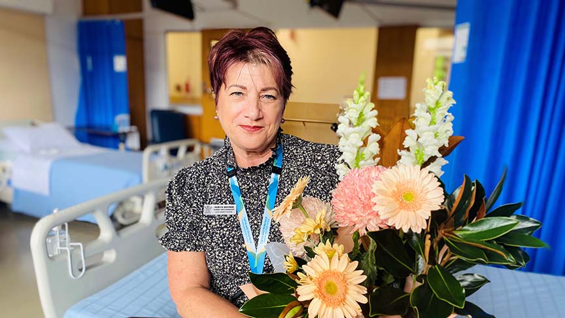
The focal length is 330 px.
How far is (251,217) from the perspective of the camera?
3.20 ft

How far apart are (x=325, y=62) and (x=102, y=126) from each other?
3.82 m

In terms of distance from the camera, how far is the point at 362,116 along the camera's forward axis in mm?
520

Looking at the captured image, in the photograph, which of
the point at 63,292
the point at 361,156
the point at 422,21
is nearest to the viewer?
the point at 361,156

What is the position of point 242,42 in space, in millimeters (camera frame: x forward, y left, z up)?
(817, 98, 289)

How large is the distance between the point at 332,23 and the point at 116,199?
405 cm

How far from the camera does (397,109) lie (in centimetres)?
82

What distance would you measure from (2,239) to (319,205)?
3.76 m

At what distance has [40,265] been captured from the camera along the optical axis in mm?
1214

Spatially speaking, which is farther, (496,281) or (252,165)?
(496,281)

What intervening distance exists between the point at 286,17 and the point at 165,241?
4509mm

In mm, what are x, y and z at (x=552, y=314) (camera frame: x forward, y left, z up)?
(1294, -1059, -610)

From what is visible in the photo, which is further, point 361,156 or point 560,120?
point 560,120

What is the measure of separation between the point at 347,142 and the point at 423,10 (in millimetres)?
4517

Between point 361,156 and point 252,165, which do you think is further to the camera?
point 252,165

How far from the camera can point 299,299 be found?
20.4 inches

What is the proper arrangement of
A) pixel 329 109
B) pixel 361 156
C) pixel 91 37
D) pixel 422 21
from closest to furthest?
pixel 361 156 → pixel 329 109 → pixel 422 21 → pixel 91 37

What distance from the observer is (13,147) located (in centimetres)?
376

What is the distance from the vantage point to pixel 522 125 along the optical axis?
1716 mm

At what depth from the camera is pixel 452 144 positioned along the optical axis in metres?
0.54

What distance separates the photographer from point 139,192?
1.69 m

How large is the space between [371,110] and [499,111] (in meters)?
1.57

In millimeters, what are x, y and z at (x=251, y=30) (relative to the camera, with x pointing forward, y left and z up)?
(825, 78, 322)
